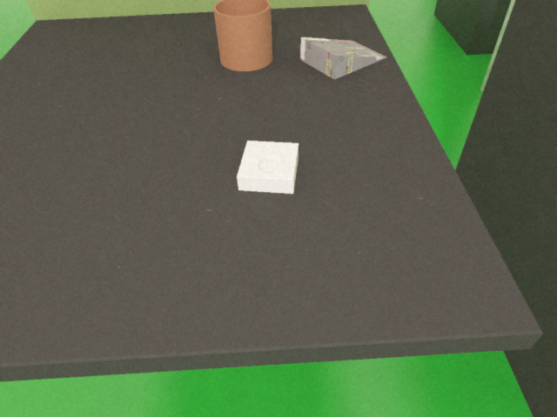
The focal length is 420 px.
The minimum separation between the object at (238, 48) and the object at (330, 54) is 45 mm.
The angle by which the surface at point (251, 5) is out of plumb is 0°.
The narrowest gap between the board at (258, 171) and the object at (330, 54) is 190 mm.
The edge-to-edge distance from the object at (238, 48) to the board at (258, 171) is 205 mm.
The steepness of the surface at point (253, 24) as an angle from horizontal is 90°.
